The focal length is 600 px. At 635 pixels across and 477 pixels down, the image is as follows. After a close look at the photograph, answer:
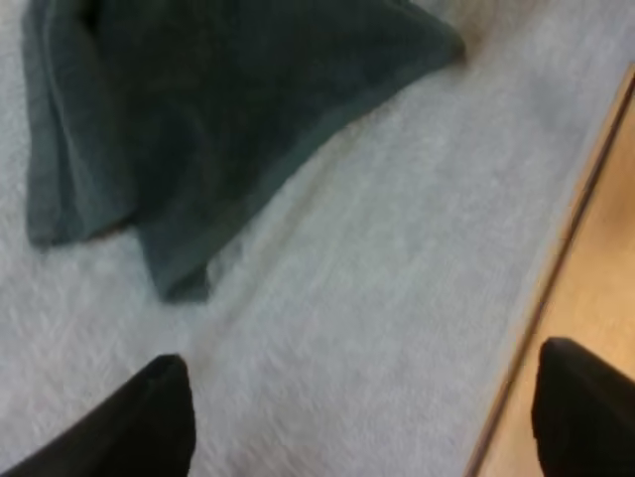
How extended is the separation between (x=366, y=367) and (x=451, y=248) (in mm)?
84

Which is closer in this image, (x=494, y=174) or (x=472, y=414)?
(x=472, y=414)

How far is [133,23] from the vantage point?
1.144 feet

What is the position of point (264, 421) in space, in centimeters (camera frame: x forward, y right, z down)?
(29.7, -3.2, 8.5)

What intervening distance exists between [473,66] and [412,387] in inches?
8.08

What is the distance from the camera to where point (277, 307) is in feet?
1.041

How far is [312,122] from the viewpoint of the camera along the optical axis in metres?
0.351

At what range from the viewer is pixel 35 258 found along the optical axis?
0.311m

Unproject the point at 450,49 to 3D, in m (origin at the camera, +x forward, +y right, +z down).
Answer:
(0.375, 0.074, -0.123)

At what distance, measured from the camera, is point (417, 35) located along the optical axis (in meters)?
0.372

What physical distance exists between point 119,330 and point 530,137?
10.25 inches

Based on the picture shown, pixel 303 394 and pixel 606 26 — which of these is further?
pixel 606 26

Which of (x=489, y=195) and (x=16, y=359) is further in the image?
(x=489, y=195)

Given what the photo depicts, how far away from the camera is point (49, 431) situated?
285 mm

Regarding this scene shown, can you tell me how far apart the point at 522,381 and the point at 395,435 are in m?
0.072

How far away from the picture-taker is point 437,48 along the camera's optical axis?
37.3 cm

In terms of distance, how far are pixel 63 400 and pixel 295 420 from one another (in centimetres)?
11.1

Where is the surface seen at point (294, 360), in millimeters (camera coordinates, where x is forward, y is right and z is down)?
(309, -18, 57)

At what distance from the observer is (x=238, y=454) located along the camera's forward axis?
29.1 centimetres

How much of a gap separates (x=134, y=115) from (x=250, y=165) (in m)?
0.069

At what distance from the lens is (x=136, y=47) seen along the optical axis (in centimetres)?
34.6
